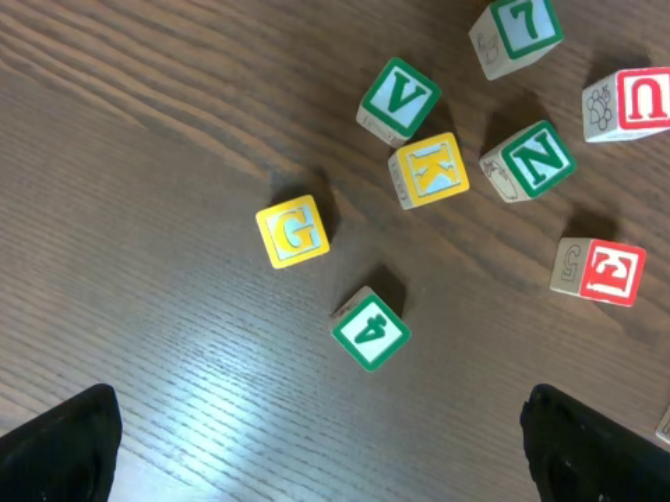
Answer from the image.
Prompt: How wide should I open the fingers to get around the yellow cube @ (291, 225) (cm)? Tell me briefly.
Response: Just about 3 centimetres.

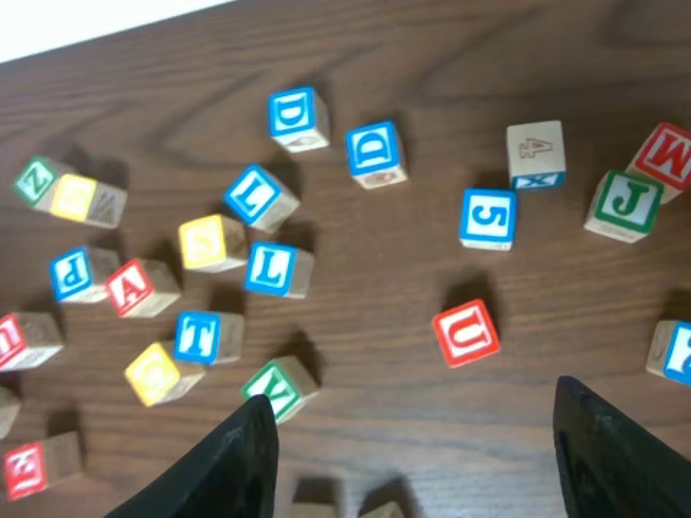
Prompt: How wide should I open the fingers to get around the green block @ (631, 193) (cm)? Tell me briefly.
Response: Just about 3 centimetres.

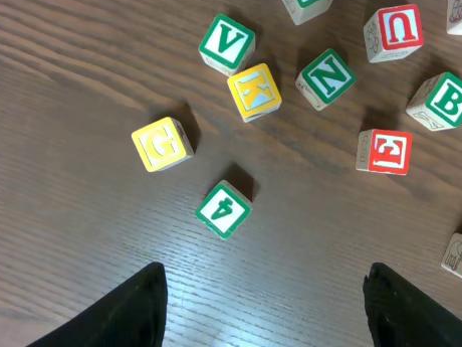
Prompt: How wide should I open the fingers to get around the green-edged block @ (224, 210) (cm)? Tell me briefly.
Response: Just about 3 centimetres.

